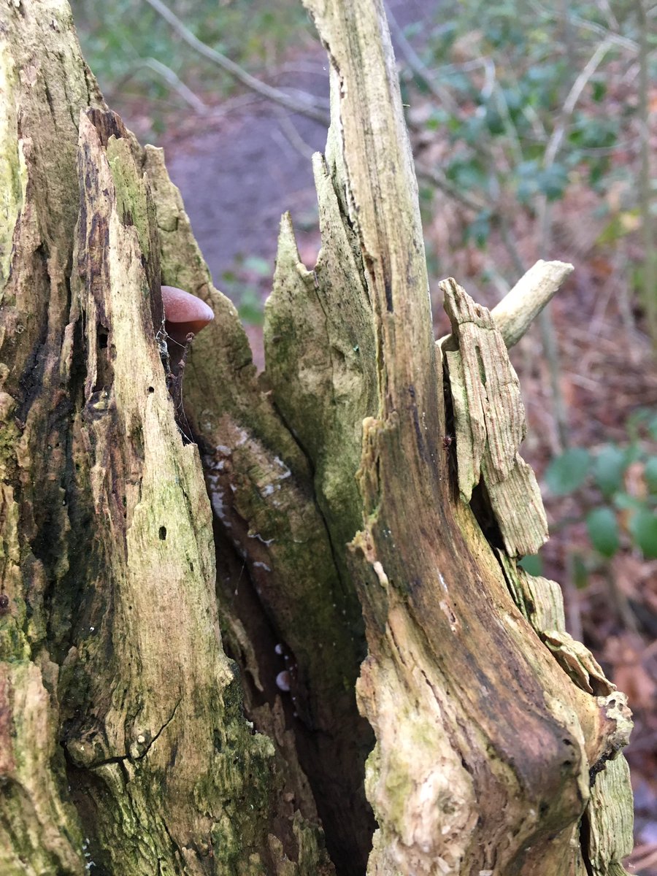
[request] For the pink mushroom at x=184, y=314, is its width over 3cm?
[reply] No
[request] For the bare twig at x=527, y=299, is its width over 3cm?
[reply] No
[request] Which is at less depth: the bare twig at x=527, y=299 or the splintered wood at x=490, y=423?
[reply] The splintered wood
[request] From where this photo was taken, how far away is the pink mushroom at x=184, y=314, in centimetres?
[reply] Approx. 29.4cm
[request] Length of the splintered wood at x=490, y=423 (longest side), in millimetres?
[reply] Approx. 89mm
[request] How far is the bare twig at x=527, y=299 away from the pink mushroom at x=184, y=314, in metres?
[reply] Approx. 0.122m
